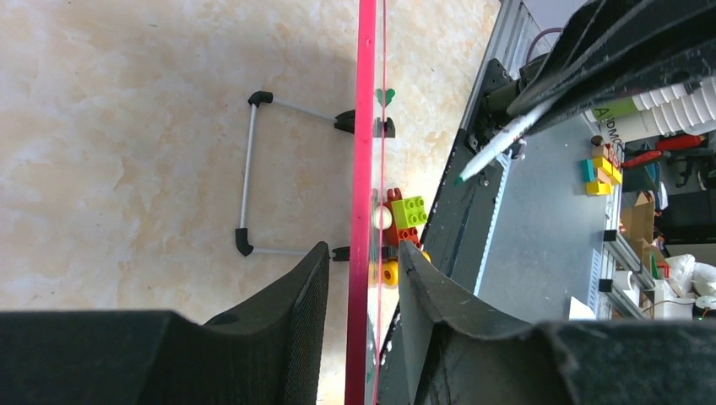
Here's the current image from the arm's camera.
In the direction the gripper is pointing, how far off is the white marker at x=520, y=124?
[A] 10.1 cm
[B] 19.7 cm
A
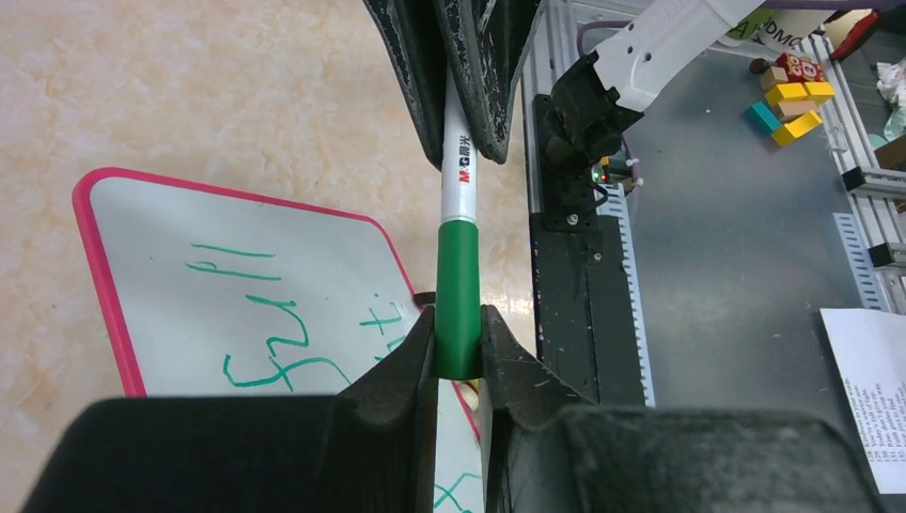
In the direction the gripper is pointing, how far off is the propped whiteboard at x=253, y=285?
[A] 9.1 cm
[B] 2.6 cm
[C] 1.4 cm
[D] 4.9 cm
A
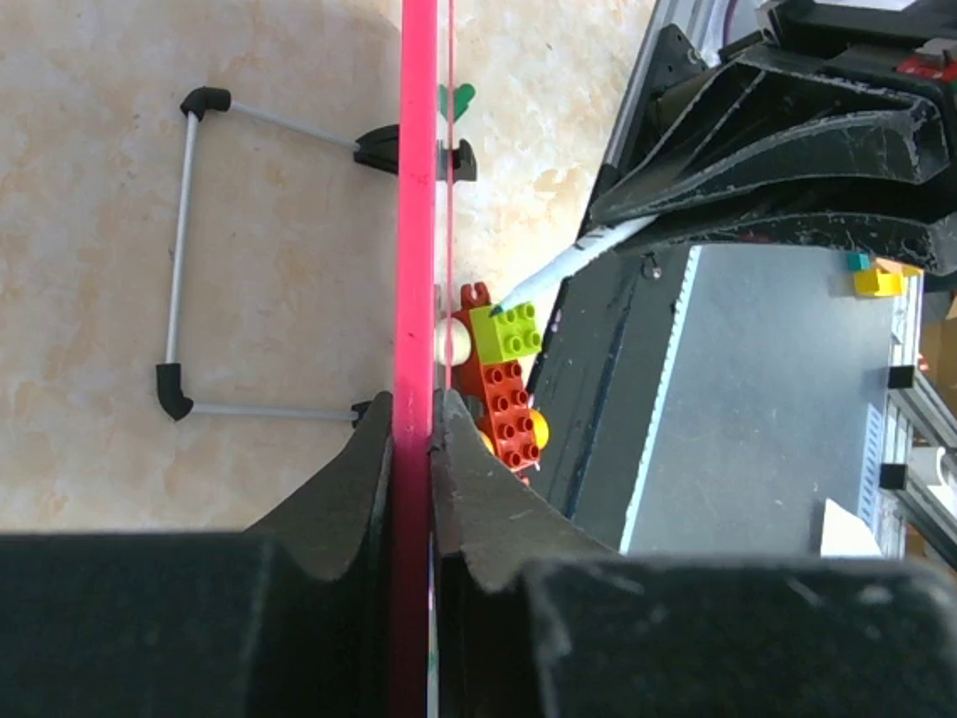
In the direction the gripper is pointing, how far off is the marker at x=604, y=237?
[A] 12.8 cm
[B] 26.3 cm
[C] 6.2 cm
A
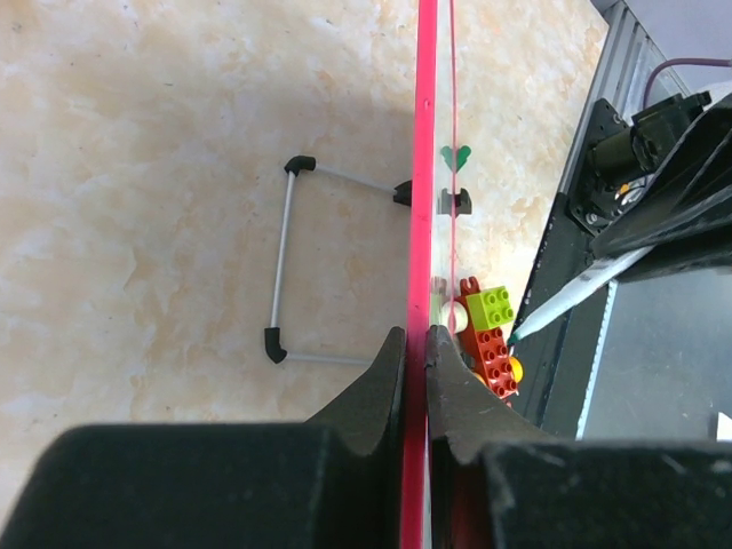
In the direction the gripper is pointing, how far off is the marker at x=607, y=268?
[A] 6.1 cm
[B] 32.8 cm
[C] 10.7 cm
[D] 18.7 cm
A
